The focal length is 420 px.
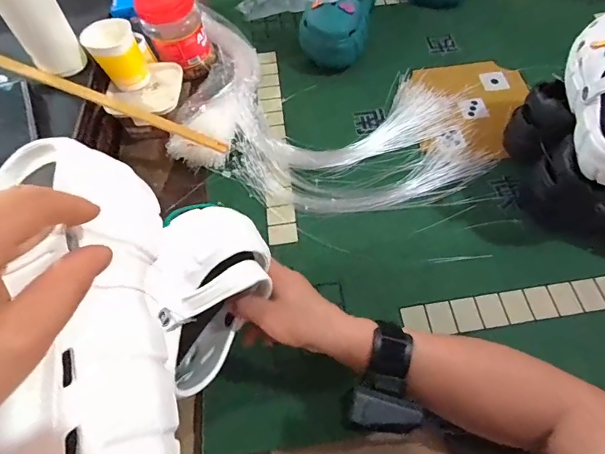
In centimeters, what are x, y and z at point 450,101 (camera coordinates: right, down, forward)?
(24.9, -21.1, 66.4)

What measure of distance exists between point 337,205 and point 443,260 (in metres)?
0.160

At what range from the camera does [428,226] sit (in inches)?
21.64

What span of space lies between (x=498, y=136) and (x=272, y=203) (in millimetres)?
381

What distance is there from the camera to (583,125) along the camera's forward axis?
0.450 meters

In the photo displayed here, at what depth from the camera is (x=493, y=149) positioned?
25.10 inches

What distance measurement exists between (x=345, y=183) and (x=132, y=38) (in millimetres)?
365

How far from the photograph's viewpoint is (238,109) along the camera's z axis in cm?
62.3

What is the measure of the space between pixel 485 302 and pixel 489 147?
27.8cm

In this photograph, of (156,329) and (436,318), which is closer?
(156,329)

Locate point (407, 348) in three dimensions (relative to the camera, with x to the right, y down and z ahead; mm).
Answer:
(96, 109, 375)

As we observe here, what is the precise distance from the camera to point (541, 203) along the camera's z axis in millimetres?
518

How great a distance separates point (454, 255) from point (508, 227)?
83 mm

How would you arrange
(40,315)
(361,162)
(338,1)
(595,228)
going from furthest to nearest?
(338,1) → (361,162) → (595,228) → (40,315)

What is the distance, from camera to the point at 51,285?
0.584 ft

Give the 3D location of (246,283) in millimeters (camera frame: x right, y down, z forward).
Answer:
(-48, 49, 382)

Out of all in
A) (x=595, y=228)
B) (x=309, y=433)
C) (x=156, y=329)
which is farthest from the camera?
(x=595, y=228)

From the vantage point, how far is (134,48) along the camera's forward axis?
613 millimetres

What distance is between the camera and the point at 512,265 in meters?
0.530

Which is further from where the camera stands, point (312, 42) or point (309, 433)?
point (312, 42)

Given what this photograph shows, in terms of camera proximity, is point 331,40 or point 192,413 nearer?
point 192,413

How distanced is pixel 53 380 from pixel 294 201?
0.420 meters

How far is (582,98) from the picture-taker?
17.82 inches
